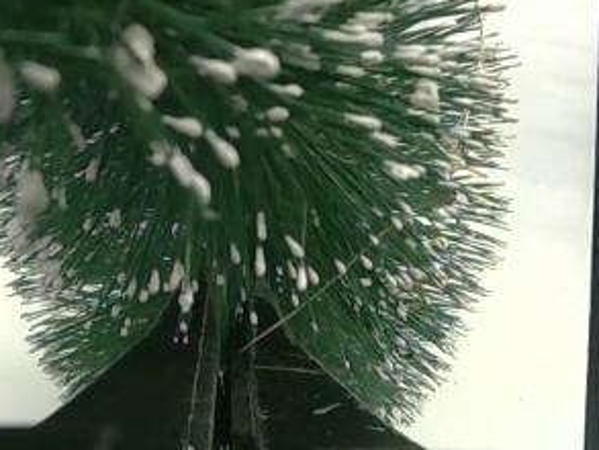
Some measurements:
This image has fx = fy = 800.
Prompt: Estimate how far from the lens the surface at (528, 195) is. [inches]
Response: 20.7

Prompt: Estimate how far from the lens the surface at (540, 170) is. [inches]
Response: 21.2

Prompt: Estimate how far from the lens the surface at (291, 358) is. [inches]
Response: 3.9

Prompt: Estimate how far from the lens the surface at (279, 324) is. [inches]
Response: 4.4

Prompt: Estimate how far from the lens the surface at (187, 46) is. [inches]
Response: 3.9

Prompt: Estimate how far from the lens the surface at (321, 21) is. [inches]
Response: 4.4

